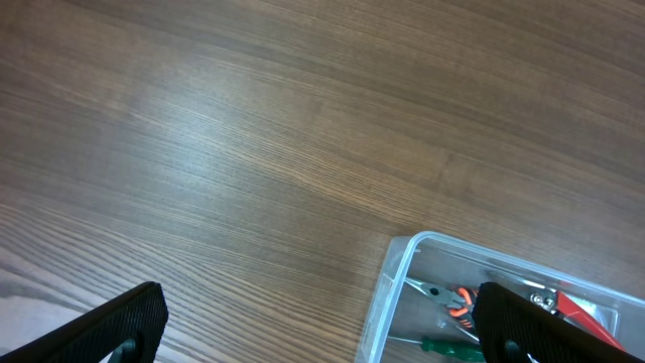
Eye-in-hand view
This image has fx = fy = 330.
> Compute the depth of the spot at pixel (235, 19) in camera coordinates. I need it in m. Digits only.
0.390
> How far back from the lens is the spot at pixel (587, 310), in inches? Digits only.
15.1
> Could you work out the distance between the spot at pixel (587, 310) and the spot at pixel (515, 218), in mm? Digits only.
136
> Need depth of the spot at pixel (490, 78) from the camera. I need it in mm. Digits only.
403
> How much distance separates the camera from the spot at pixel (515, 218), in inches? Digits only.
15.3
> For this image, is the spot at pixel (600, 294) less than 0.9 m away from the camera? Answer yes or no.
yes
